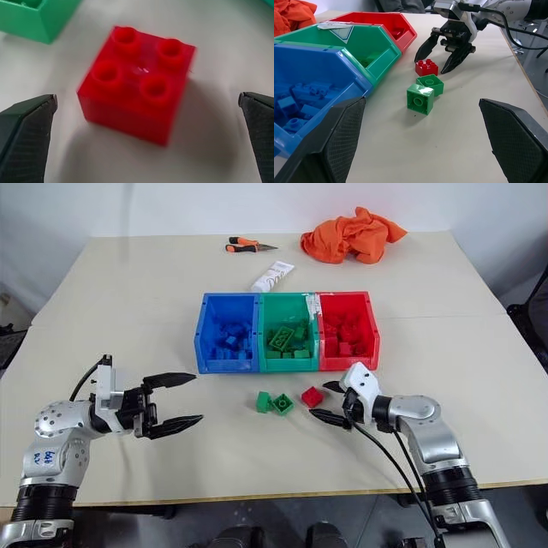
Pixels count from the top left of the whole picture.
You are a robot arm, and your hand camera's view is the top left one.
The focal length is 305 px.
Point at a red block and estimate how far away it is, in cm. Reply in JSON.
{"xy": [137, 82], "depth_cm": 9.6}
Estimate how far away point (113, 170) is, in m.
0.100
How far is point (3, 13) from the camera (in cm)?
11.7
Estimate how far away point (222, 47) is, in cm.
12.6
